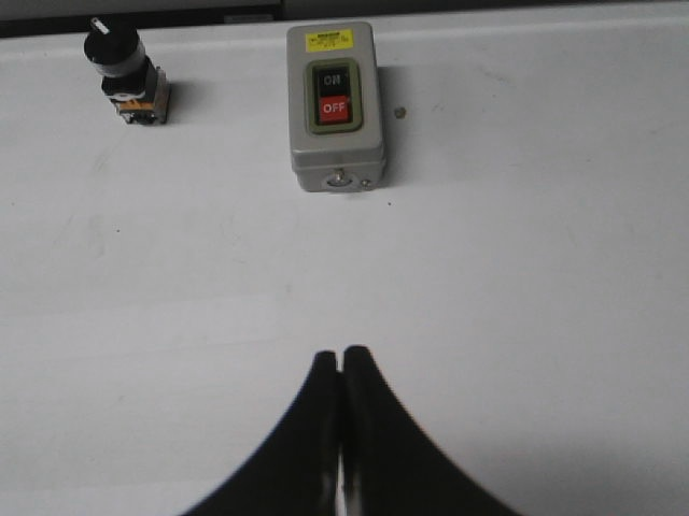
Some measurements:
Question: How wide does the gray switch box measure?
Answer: Approx. 5.7 cm

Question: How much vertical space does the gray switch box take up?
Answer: Approx. 5.3 cm

